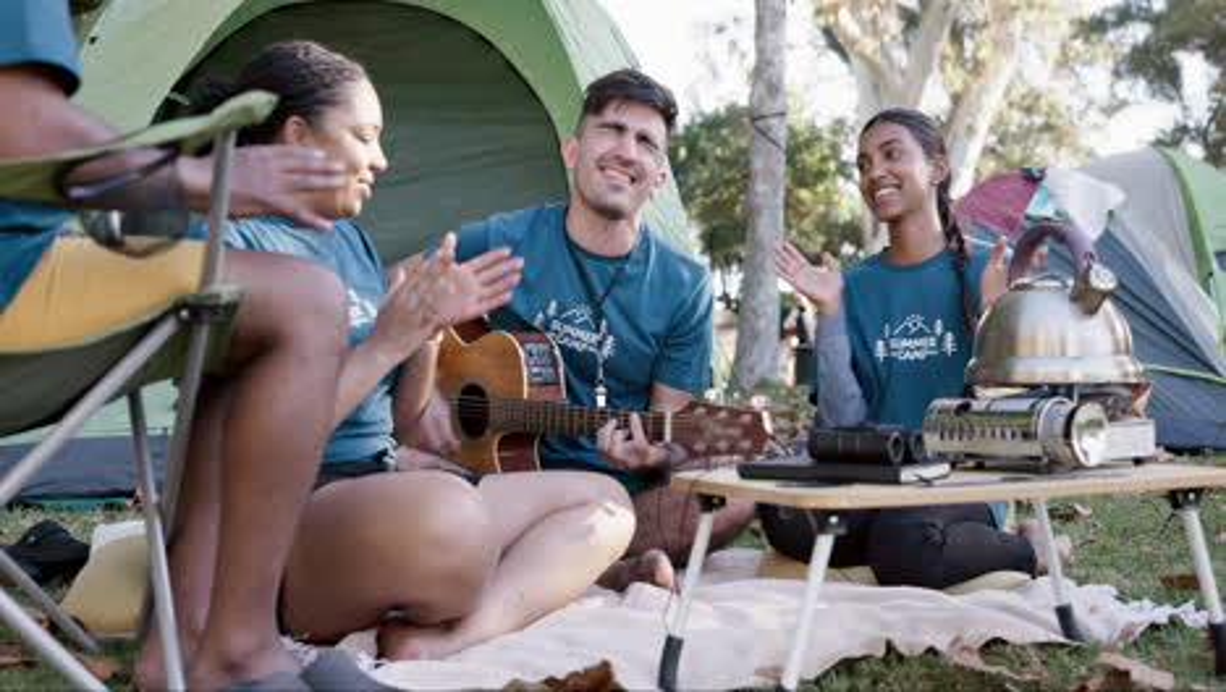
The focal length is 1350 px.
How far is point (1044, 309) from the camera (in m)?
2.354
